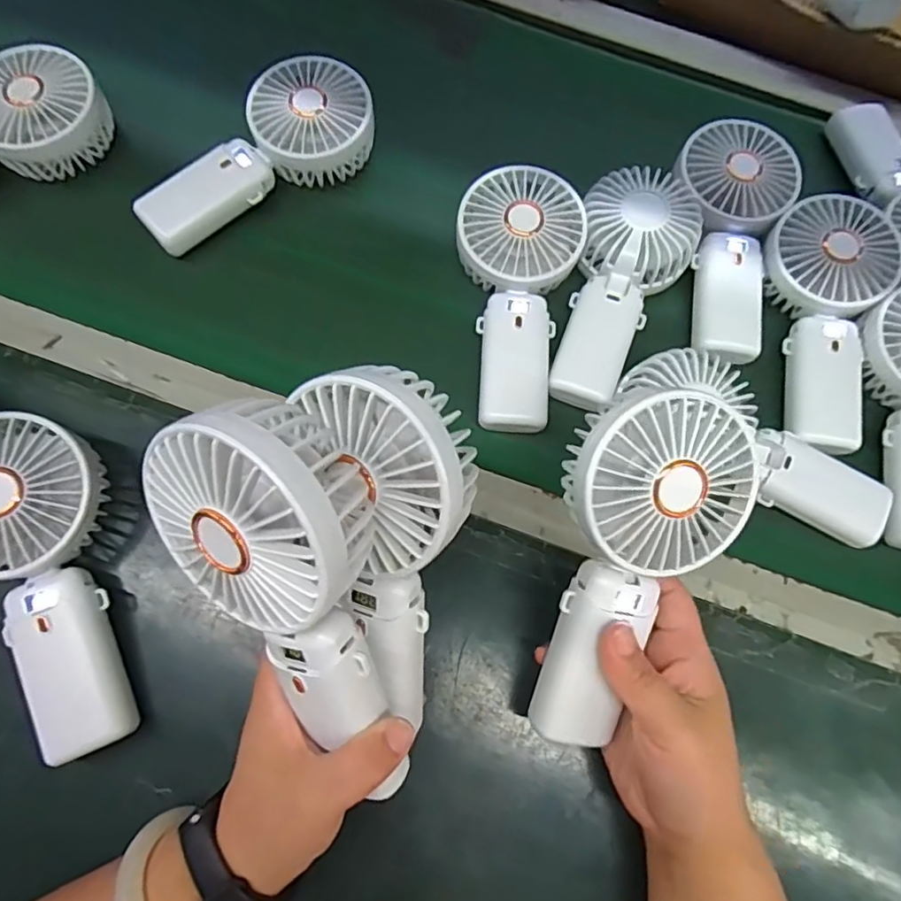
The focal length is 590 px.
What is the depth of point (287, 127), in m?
0.41
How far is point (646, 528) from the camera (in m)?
0.28
